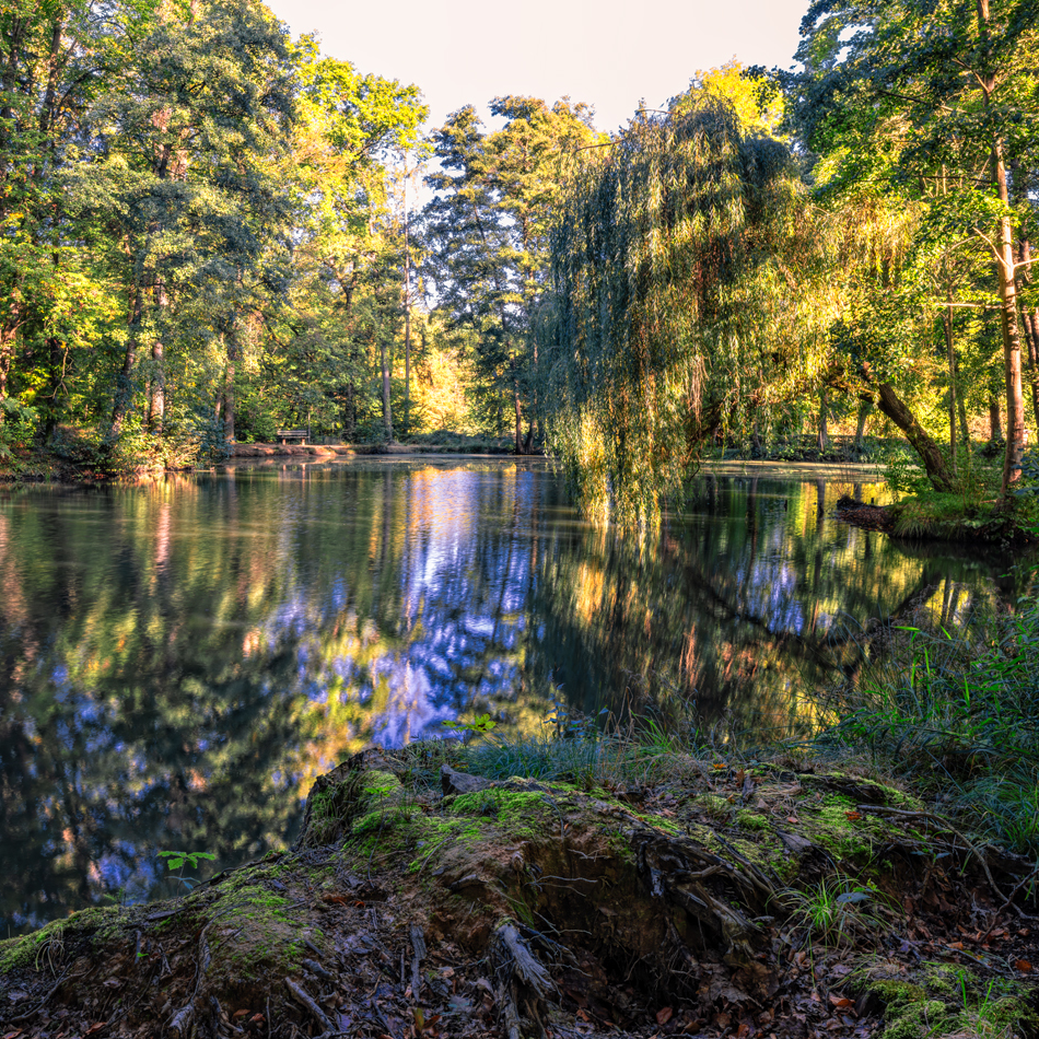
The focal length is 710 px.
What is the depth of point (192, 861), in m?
3.414
